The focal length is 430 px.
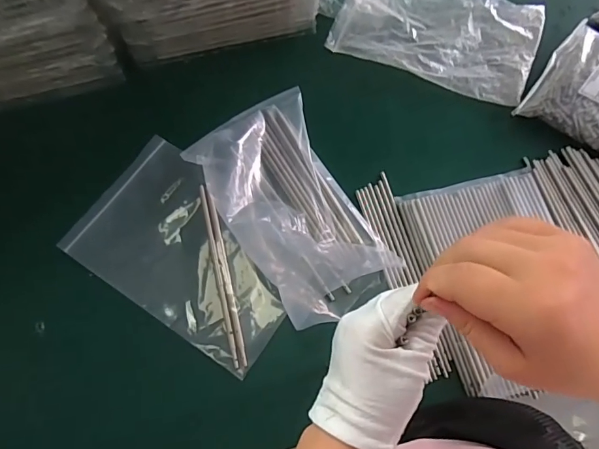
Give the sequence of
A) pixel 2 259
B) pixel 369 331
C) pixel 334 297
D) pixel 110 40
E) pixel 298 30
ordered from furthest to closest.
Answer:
pixel 2 259
pixel 298 30
pixel 110 40
pixel 334 297
pixel 369 331

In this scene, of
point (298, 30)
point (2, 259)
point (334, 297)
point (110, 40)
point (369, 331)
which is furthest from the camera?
point (2, 259)

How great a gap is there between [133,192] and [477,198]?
45.0 centimetres

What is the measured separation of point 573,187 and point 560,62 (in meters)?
0.183

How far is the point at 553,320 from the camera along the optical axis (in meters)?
0.188

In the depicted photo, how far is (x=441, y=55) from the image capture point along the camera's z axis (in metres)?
0.619

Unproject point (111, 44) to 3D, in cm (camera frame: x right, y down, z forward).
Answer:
(-24.8, -23.8, 57.8)

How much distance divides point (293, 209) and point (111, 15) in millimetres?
335

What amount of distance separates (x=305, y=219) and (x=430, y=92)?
274 mm

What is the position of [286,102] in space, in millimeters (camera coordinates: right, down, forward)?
(-18, -171, 608)

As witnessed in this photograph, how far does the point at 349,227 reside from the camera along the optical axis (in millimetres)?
541

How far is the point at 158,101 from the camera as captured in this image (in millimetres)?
860

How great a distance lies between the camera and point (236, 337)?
50.3 cm

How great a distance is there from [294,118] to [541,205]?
1.130ft

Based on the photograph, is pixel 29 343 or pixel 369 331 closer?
pixel 369 331

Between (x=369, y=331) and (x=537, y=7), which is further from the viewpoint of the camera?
(x=537, y=7)

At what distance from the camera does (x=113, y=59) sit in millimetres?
606

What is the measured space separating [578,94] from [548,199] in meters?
0.144

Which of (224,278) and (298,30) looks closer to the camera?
(224,278)

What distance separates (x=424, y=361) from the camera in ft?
0.861

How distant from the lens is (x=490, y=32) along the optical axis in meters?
0.641

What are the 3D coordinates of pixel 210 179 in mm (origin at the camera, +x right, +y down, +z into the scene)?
(-115, -57, 554)

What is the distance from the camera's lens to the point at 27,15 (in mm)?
509
